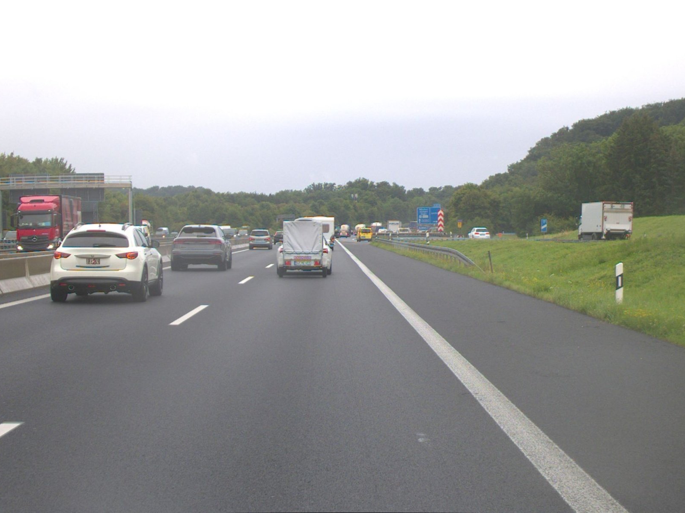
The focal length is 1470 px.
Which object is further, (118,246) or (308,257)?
(308,257)

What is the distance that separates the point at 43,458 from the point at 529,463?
323cm

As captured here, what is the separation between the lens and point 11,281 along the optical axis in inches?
1293

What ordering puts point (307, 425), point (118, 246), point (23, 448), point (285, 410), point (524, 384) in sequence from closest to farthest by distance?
point (23, 448) → point (307, 425) → point (285, 410) → point (524, 384) → point (118, 246)

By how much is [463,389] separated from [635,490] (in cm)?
589

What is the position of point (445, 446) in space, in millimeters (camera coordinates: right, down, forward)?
(737, 1348, 10473)

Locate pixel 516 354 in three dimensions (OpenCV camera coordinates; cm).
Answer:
(213, 119, 1798)

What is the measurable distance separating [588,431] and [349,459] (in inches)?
88.4

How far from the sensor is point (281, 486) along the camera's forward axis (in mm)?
8820

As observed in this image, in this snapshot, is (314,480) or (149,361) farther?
(149,361)

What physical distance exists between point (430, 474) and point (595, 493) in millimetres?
1113

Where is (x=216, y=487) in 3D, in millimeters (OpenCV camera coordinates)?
(-744, 1362, 8703)

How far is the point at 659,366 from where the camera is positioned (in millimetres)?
16609

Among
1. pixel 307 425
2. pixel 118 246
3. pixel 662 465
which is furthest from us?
pixel 118 246

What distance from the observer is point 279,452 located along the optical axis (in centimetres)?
1005

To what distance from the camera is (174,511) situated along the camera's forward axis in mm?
8071

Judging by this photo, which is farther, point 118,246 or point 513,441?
point 118,246

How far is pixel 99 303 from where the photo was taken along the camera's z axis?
29.2m

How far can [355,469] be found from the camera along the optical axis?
9421 millimetres

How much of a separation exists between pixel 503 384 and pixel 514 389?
1.38 ft

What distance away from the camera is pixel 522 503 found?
8.32 m

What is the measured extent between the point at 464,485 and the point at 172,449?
2317 mm

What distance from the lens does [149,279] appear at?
1163 inches
